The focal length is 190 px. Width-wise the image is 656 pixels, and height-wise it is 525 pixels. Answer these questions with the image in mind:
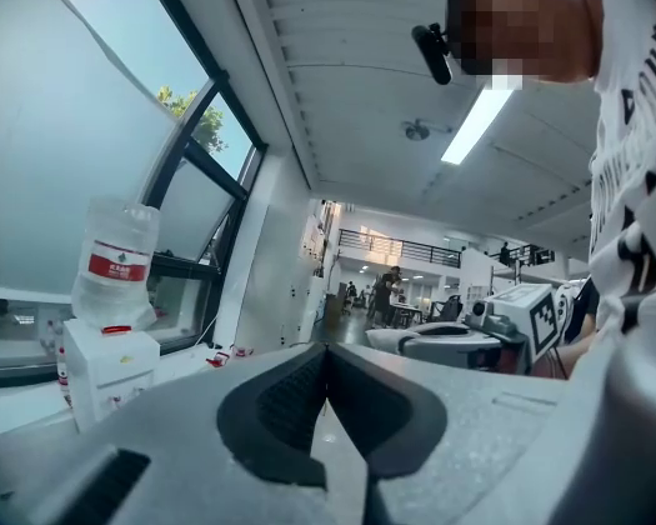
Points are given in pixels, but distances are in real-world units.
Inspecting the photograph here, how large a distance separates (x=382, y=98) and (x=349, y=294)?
12.790 feet

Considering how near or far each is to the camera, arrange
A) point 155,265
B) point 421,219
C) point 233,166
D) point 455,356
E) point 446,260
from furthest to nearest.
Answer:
point 446,260 > point 421,219 > point 233,166 > point 155,265 > point 455,356

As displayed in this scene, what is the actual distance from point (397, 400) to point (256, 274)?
1789 millimetres

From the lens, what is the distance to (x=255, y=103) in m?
1.35

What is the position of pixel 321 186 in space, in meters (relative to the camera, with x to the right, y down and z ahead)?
(-0.106, -1.307, 3.109)

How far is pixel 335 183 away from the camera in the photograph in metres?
3.09

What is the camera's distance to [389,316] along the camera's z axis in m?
4.27

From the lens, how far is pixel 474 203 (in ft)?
8.45

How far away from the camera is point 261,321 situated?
5.367ft

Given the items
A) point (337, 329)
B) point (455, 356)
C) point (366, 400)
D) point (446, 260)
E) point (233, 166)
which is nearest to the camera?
point (366, 400)

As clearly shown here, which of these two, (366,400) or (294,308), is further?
(294,308)

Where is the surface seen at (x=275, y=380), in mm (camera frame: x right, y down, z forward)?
(-20, 46, 65)

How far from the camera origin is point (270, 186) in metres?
1.84

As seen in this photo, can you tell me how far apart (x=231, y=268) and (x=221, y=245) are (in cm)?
25.4

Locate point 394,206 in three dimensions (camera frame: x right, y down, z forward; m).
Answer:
(1.119, -0.933, 3.008)

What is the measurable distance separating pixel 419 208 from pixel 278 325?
9.329ft

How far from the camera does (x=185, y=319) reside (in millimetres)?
1642

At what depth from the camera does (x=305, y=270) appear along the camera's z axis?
2.06 meters

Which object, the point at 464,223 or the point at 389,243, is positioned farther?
the point at 389,243

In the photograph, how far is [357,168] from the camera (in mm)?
2552

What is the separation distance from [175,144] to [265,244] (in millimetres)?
1106

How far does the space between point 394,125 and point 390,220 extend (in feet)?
10.09

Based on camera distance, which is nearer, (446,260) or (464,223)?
(464,223)
